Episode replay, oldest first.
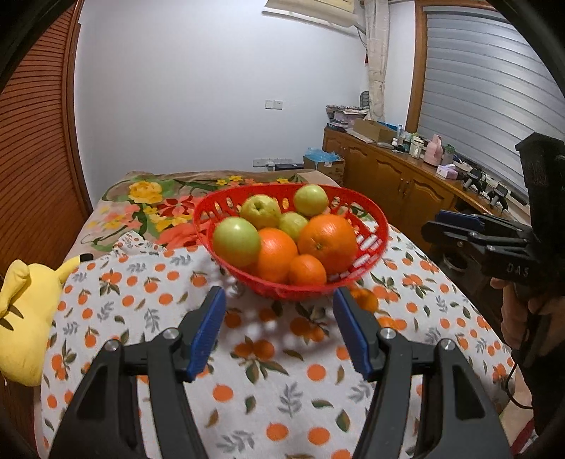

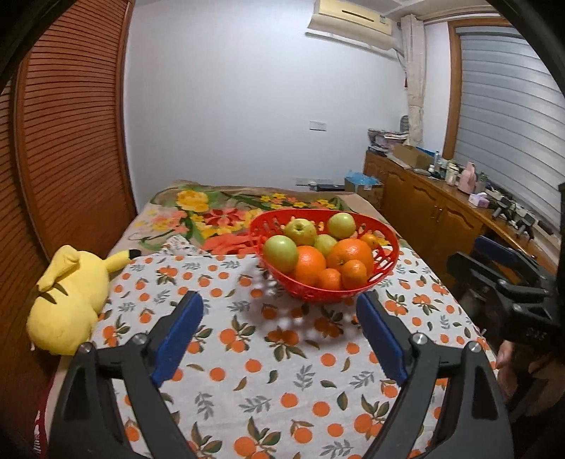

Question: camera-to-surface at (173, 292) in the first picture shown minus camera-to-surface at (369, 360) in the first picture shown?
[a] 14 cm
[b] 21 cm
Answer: b

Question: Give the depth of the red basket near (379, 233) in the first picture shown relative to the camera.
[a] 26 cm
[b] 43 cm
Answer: a

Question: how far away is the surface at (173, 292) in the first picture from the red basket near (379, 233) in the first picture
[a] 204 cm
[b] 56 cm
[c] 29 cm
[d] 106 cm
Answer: c

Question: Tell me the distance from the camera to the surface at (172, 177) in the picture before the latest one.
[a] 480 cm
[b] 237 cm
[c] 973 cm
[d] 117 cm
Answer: d

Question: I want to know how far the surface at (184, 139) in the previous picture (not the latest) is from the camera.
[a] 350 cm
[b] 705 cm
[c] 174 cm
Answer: c

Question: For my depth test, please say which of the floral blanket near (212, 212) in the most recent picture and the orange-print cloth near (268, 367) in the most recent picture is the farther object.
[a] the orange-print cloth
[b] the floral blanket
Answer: b

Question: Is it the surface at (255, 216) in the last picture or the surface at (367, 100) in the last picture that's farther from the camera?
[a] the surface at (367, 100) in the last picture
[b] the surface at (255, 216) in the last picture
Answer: a

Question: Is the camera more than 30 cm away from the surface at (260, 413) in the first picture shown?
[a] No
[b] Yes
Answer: a

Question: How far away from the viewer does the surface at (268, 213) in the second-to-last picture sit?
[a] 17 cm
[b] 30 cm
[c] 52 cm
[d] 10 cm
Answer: b

